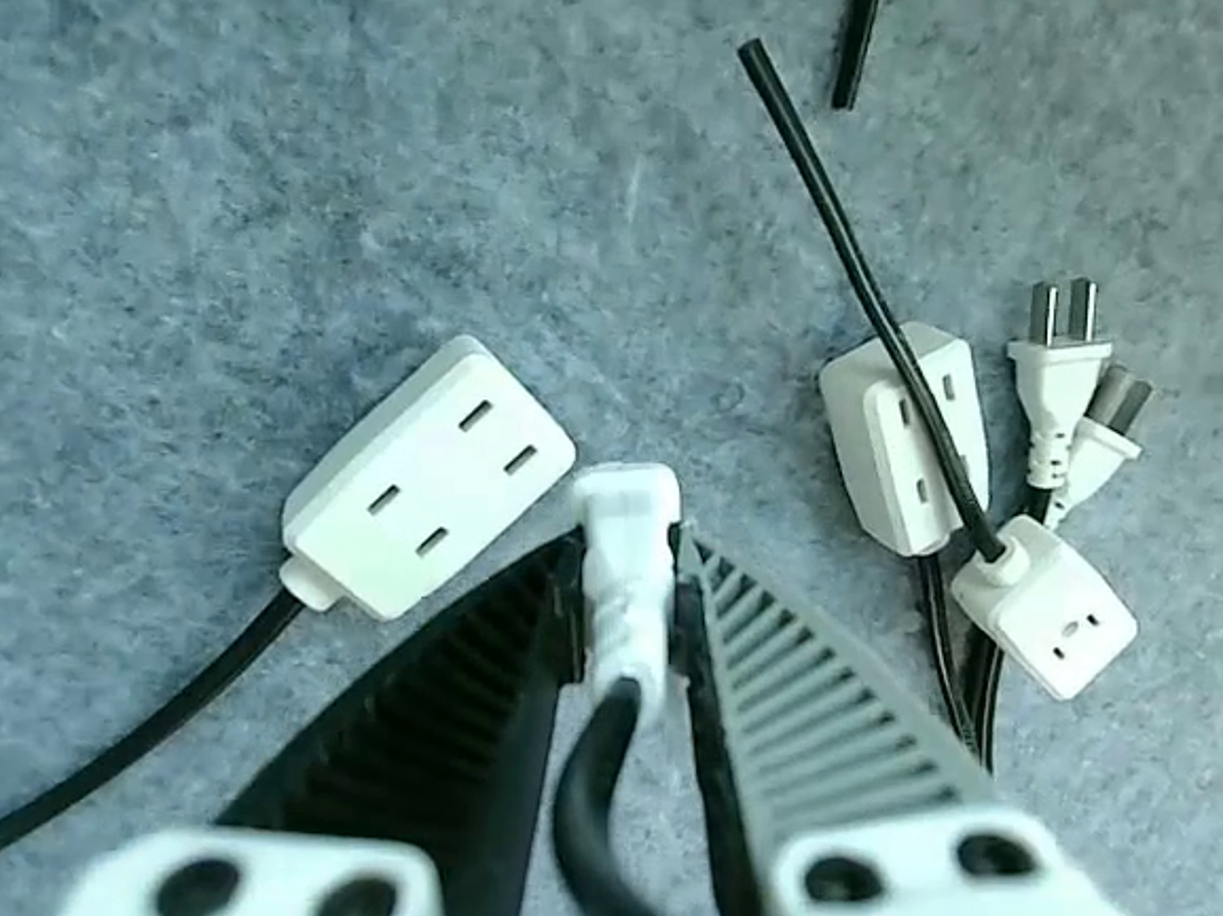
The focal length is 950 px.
* **length estimate for the white outlet socket seen at (426,477):** 5.9 cm
* **the white outlet socket seen at (426,477) span across:** 3.4 cm
* **the small cube socket seen at (1052,616) span across:** 3.0 cm
* **direct distance the white outlet socket seen at (426,477)–the grey worktop seen at (235,134):** 6.7 cm
* **farthest of the white outlet socket seen at (426,477) and the small cube socket seen at (1052,616):** the small cube socket
